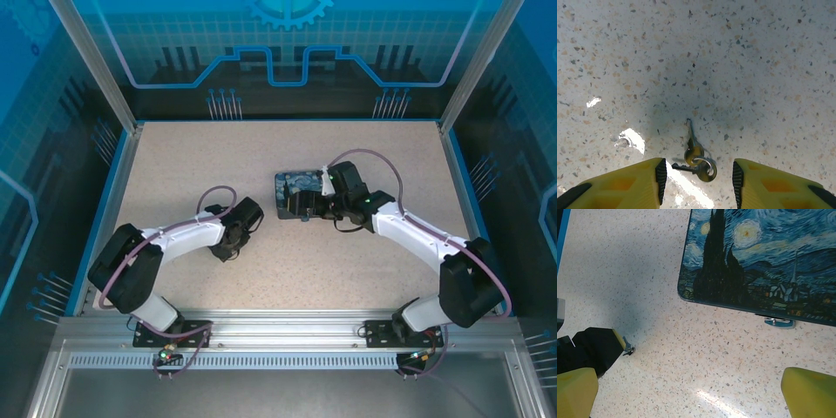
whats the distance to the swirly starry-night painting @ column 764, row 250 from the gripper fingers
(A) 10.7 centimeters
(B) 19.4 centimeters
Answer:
A
